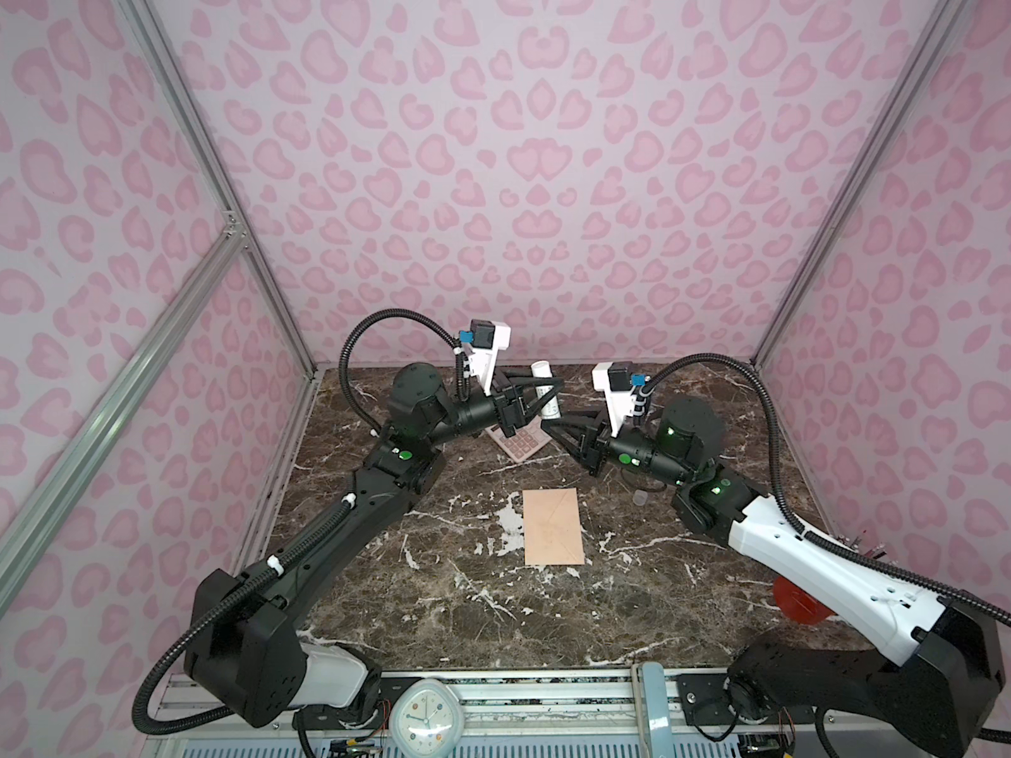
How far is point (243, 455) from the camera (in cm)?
100.3
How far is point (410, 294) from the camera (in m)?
1.109
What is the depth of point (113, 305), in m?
0.684
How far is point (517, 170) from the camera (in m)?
0.909
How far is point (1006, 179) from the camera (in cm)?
65.5
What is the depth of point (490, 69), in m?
0.786
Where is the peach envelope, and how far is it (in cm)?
(553, 529), 93.5 cm
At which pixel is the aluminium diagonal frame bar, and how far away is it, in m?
(26, 539), 0.513 m
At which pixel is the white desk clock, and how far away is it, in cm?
(426, 716), 70.8 cm
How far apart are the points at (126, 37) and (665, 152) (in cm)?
87.6
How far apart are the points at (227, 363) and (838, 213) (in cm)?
125.2
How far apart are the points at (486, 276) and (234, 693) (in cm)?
88.1
